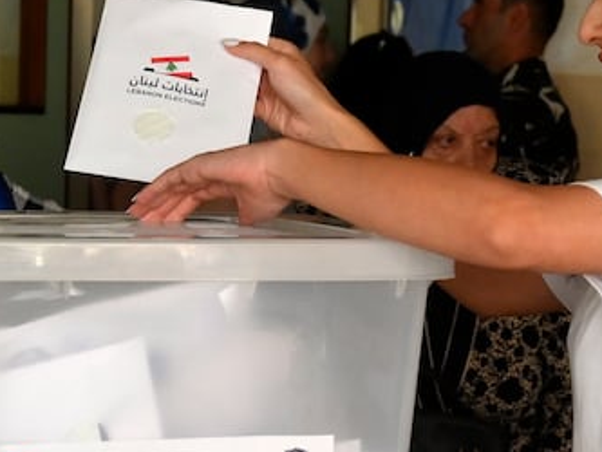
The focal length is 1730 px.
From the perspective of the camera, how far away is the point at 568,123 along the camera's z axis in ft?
10.8

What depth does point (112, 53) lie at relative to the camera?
129 centimetres

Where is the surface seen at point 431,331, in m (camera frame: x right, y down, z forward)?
(0.18, 0.15, 2.44)

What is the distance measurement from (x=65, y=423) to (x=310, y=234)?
0.24 meters

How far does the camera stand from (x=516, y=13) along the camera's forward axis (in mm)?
3344

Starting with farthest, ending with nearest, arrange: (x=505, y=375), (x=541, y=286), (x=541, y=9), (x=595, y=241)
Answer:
(x=541, y=9) → (x=505, y=375) → (x=541, y=286) → (x=595, y=241)

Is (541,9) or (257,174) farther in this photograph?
(541,9)

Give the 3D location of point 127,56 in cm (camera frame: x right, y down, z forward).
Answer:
(-13, -13, 129)

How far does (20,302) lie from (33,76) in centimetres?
282

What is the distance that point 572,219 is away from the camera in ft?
4.00

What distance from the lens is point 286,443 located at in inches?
43.2

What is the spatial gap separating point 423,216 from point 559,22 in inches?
93.5

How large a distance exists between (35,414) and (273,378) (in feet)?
0.52

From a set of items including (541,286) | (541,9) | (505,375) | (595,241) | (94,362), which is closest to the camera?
(94,362)

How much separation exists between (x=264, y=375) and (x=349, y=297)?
79 millimetres

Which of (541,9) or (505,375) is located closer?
(505,375)

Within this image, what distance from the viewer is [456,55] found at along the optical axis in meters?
2.65

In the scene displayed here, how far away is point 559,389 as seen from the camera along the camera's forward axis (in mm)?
2451

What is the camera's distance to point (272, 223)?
1308 mm

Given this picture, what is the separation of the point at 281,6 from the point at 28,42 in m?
0.74

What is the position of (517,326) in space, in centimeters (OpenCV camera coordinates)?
(30, 14, 242)

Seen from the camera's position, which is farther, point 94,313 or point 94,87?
point 94,87

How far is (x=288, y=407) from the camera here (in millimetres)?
1106
